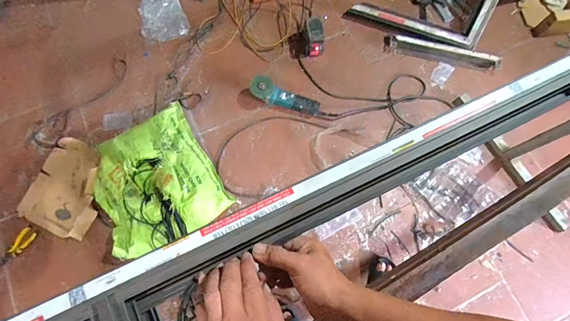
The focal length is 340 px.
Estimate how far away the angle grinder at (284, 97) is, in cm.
139.5
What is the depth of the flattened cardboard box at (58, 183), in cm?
129.8
